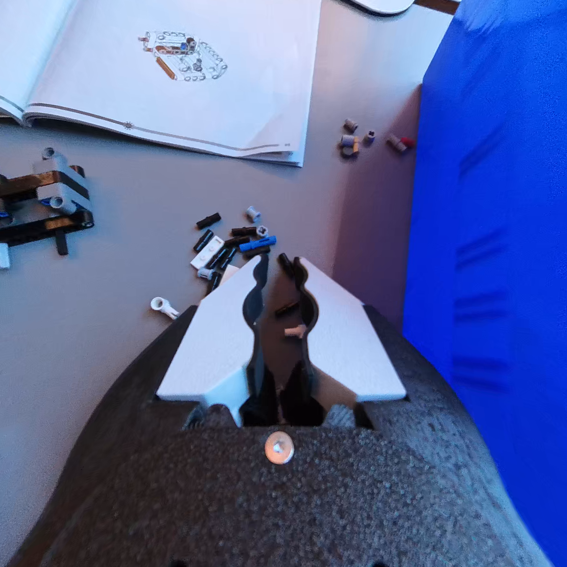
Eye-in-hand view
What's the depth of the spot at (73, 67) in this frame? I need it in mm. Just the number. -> 163
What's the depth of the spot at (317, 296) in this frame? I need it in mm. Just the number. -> 100
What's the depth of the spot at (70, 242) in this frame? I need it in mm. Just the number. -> 149
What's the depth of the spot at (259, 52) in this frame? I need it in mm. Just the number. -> 189
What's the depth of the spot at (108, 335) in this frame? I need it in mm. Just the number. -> 139
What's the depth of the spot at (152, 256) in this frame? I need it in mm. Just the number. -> 151
